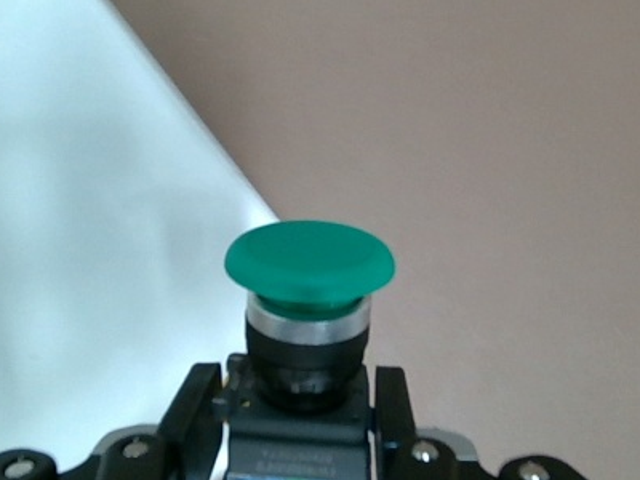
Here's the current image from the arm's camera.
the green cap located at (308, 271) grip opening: 3.6 centimeters.
